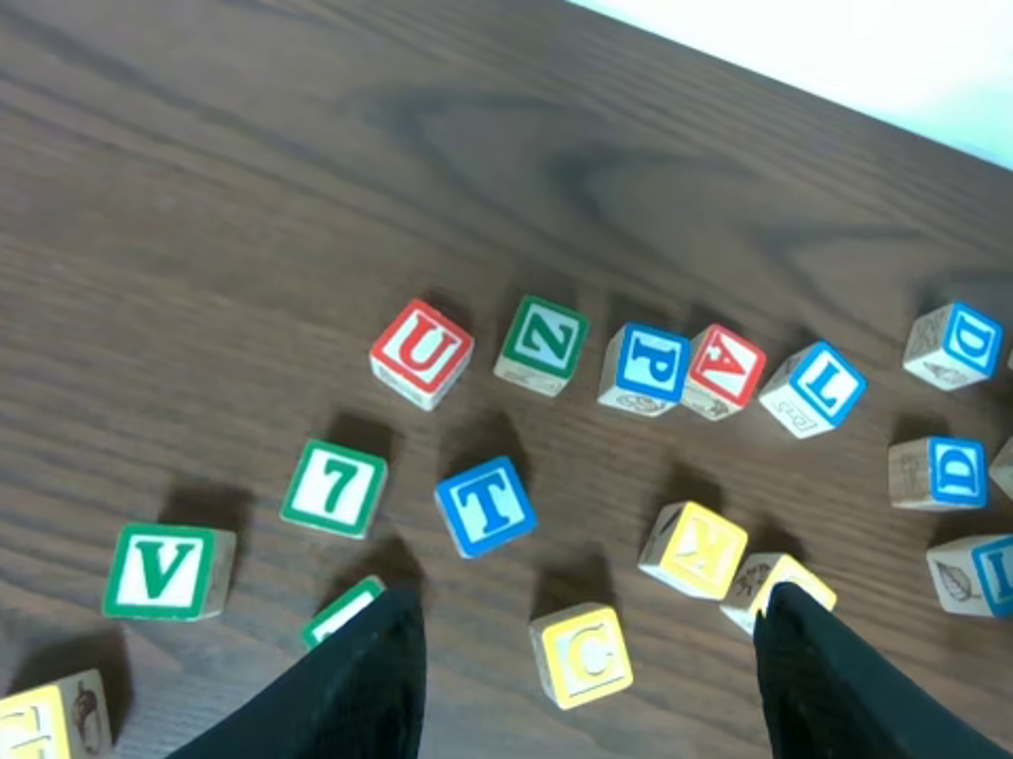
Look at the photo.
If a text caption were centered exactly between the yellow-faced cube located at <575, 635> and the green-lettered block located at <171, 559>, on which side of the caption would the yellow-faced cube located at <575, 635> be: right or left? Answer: right
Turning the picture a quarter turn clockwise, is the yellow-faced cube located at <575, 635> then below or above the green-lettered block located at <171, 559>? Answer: below
